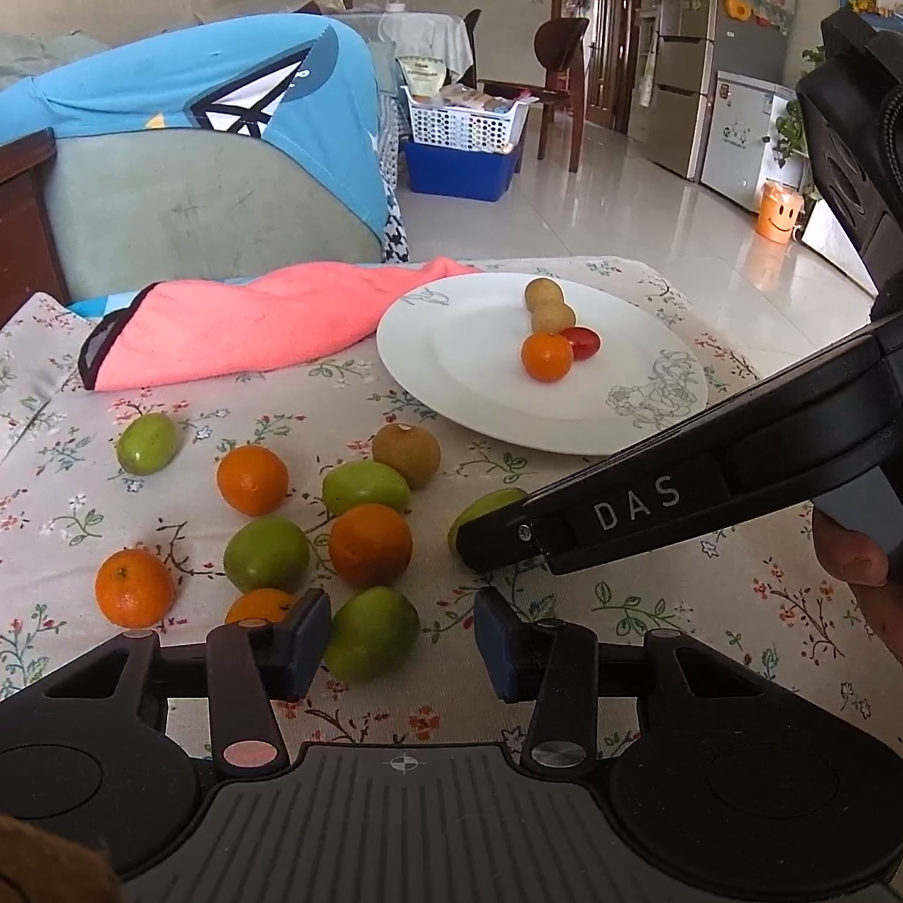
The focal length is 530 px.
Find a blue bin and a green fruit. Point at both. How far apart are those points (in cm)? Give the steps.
Blue bin: at (446, 173), depth ~ 164.0 cm
Green fruit: at (376, 627), depth ~ 16.7 cm
Gap in the image plane ~ 112.5 cm
Depth gap = 164.0 - 16.7 = 147.3 cm
Straight-line distance = sqrt(gap in the image plane**2 + depth gap**2) = sqrt(112.5**2 + 147.3**2) = 185.3 cm
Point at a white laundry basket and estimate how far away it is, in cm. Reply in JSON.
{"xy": [454, 127], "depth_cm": 150.5}
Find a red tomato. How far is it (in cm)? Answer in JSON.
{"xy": [583, 341], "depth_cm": 30.9}
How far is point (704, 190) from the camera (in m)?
2.322
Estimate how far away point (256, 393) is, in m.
0.303
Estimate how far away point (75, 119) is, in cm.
32.2
